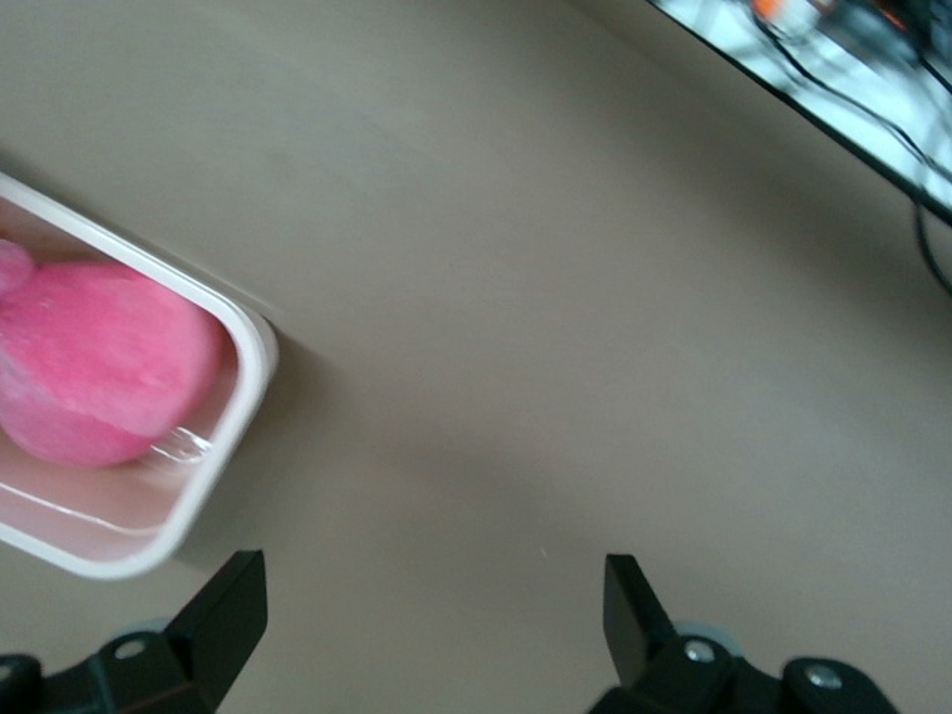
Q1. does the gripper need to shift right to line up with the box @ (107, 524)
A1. No.

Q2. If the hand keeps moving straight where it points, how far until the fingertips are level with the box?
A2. 30.7cm from the fingertips.

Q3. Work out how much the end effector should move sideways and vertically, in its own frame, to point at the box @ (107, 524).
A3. You'd move 29.9cm to the left and 11.5cm down.

